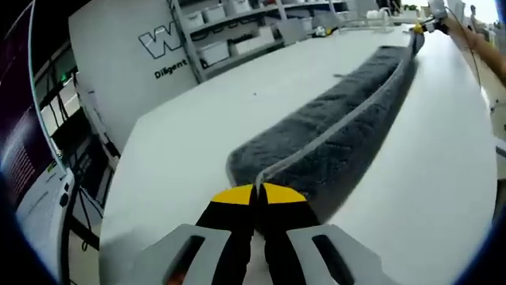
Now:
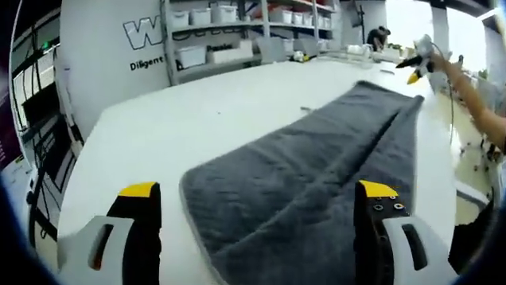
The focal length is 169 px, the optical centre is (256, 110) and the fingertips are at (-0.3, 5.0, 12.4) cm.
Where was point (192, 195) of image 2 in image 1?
[242, 173]
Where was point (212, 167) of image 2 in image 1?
[257, 144]
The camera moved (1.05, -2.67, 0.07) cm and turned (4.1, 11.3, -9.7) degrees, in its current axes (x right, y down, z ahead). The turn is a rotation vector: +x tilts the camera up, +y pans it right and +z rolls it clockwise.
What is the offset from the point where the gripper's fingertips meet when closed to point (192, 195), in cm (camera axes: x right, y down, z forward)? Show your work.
Same point in image 1: (242, 173)
Lens distortion: too large to triangulate
Depth ≈ 20.1 cm
Right of the camera ≈ -8.8 cm
Down from the camera ≈ 11.7 cm
Offset = (right, down, depth) − fingertips = (-8.8, 11.7, 20.1) − (-0.3, 5.0, 12.4) = (-8.5, 6.7, 7.7) cm
Between the fingers? no
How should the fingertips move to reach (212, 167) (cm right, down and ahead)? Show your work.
Same point in image 1: (257, 144)
Lens distortion: too large to triangulate
Depth ≈ 25.8 cm
Right of the camera ≈ -7.2 cm
Down from the camera ≈ 9.3 cm
Offset = (right, down, depth) − fingertips = (-7.2, 9.3, 25.8) − (-0.3, 5.0, 12.4) = (-6.9, 4.3, 13.4) cm
Between the fingers? no
